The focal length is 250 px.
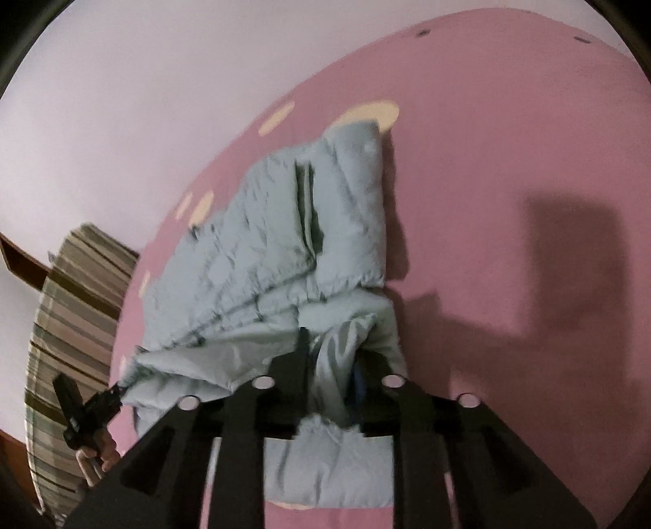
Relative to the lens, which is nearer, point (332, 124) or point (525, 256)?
point (525, 256)

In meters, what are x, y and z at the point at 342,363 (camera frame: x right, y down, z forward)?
(0.005, 0.035, 0.100)

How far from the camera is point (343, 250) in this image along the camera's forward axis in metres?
0.158

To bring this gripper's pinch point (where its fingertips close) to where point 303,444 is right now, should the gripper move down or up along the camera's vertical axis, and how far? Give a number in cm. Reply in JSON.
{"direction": "down", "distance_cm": 6.4}

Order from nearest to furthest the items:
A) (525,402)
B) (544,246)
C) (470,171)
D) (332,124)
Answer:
(525,402) → (544,246) → (470,171) → (332,124)

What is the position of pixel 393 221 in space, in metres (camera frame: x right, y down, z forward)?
(0.046, -0.042, 0.180)

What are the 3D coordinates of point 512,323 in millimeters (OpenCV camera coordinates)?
(95, 24, 107)

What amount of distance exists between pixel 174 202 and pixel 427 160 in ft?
3.027

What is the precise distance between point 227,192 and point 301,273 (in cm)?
34.2

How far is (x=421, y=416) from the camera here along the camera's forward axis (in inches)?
2.44

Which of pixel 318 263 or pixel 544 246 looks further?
pixel 318 263

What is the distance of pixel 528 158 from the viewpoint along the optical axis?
0.129 m

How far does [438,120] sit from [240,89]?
57.6 centimetres

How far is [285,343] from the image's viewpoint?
0.168 metres

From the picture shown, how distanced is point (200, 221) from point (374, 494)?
51.7cm

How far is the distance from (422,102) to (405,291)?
0.220 metres

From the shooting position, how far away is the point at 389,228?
0.180 m

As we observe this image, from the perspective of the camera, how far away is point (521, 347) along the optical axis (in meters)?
0.099

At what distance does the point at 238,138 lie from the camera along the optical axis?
581 millimetres

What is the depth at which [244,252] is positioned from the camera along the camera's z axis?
0.752 ft

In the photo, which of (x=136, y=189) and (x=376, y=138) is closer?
(x=376, y=138)

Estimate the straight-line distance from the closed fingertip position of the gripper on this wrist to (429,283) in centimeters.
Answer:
6.9

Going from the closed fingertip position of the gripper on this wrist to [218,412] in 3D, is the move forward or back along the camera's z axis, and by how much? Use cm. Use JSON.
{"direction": "back", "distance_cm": 6.3}

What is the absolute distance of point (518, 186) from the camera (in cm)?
12.9

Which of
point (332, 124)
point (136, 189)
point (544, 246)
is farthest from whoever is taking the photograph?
point (136, 189)

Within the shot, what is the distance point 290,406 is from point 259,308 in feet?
0.414

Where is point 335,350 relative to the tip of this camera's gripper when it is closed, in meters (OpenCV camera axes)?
(0.001, -0.006, -0.025)
